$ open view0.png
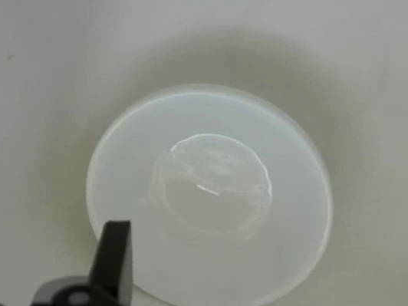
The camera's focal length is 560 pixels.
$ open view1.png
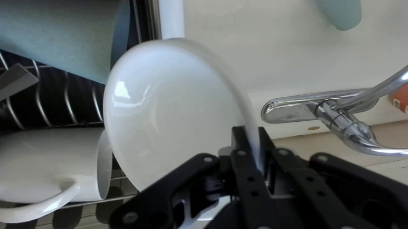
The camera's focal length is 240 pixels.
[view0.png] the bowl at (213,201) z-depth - 33 centimeters
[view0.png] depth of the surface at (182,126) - 31 centimeters
